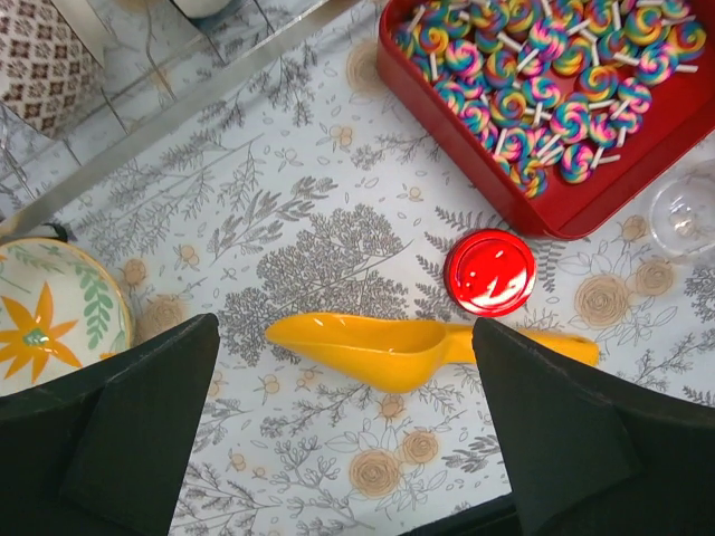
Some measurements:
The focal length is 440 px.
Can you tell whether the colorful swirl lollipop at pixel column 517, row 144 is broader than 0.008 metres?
yes
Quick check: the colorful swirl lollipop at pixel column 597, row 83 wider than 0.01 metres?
yes
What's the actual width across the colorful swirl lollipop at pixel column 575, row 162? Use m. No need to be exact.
approximately 0.02 metres
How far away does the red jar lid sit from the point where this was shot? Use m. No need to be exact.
approximately 0.31 metres
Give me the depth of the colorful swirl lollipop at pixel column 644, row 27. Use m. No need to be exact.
approximately 0.29 metres
